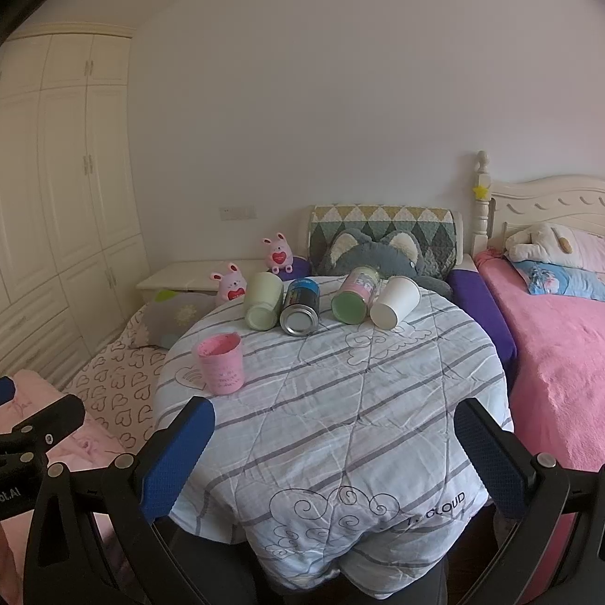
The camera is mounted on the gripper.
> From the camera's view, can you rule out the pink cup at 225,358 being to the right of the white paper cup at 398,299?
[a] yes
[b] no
a
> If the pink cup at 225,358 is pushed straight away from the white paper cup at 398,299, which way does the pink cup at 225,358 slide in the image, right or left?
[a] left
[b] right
a
